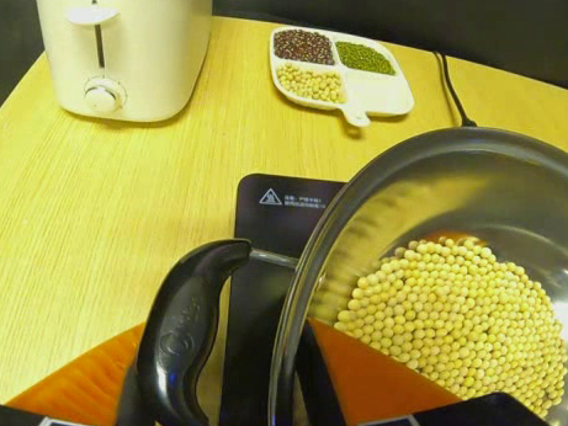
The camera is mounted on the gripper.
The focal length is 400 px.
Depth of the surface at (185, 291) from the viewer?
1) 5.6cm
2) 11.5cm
2)
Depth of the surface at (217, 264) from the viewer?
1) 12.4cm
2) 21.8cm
1)
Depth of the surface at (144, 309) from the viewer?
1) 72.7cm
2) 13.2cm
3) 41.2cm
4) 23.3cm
4)
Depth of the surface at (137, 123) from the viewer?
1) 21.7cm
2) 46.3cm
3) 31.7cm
3)
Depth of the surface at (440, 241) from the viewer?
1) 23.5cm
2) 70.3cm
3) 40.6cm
1)
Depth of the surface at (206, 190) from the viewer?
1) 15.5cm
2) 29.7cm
2)
